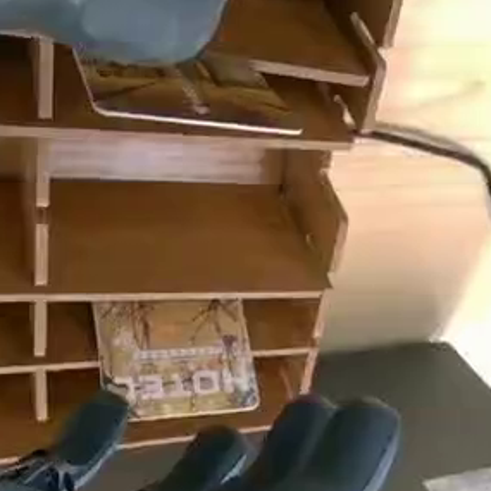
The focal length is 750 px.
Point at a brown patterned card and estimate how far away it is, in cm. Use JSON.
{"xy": [171, 343], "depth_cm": 25.8}
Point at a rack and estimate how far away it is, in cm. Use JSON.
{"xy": [124, 209], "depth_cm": 26.3}
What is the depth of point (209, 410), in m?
0.256
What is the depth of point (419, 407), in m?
0.490
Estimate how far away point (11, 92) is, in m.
0.210
